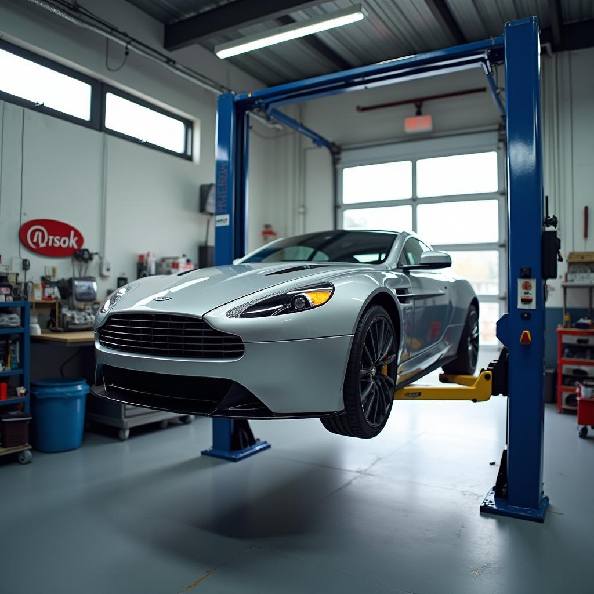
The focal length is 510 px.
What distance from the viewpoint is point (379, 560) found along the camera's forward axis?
7.37 feet

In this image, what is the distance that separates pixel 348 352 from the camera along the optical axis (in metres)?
2.05

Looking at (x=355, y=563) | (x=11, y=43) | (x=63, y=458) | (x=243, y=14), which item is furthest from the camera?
(x=243, y=14)

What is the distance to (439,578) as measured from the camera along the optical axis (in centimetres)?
211

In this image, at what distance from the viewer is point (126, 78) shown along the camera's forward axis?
5887 mm

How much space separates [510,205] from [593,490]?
6.12 ft

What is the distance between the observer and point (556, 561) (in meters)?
2.27

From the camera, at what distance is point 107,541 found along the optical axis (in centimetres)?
242

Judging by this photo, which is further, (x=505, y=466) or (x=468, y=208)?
(x=468, y=208)

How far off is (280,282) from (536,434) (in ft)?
5.54

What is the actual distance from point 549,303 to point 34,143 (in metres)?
6.28

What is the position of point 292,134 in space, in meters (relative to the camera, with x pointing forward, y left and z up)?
(8.62, 0.08, 2.74)

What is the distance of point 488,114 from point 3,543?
24.0 feet

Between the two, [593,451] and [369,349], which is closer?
[369,349]

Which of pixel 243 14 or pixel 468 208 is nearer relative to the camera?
pixel 243 14

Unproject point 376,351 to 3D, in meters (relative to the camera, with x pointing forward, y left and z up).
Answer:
(2.36, -0.37, -0.25)

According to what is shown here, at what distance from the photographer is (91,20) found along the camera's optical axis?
5.13m

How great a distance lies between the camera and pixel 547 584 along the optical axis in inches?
81.8

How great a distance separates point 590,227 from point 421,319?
15.1 ft

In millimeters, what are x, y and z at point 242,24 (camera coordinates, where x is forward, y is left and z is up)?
(5816, 617, 3106)

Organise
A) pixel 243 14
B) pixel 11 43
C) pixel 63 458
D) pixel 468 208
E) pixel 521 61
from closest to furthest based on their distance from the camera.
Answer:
pixel 521 61
pixel 63 458
pixel 11 43
pixel 243 14
pixel 468 208

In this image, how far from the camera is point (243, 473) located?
3.45 meters

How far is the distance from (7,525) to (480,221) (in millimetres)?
6641
